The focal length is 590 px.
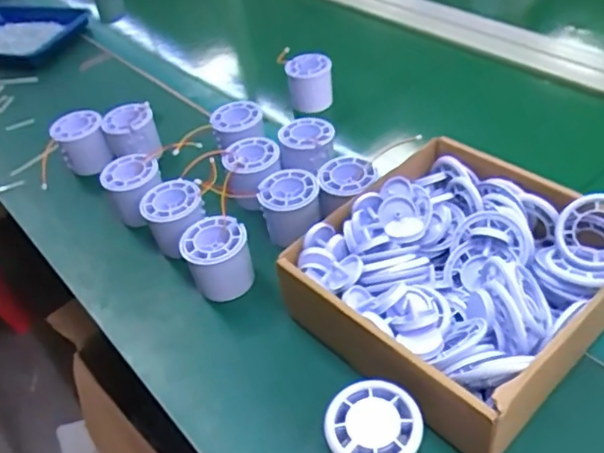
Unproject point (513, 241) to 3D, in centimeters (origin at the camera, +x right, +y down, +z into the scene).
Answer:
(16.1, 1.2, 44.4)

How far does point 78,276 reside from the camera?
0.562m

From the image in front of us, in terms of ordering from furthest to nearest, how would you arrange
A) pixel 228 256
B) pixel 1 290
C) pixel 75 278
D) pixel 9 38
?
pixel 1 290 → pixel 9 38 → pixel 75 278 → pixel 228 256

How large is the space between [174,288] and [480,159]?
294 millimetres

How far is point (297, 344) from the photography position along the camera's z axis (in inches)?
18.94

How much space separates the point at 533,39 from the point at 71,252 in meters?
0.867

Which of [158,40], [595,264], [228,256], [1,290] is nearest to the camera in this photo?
[595,264]

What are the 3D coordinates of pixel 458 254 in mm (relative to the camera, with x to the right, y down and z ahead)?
(122, 22, 456)

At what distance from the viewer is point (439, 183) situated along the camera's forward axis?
50.8cm

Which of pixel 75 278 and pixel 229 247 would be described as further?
pixel 75 278

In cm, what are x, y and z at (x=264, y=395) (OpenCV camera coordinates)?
(-2.9, 12.8, 44.7)

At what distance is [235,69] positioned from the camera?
1.945 m

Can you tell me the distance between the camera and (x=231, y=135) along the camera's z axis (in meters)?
0.589

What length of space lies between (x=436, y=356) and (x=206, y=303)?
22.3 cm

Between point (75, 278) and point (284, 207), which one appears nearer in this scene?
point (284, 207)

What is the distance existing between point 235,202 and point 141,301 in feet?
0.398

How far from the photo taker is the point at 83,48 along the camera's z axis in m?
0.870

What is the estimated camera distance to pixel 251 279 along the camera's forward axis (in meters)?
0.502

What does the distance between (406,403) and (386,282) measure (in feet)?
0.316

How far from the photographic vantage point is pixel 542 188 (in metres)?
0.466

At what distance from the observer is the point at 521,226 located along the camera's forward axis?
0.450m

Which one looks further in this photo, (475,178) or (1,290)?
(1,290)

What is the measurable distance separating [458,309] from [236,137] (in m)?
0.283
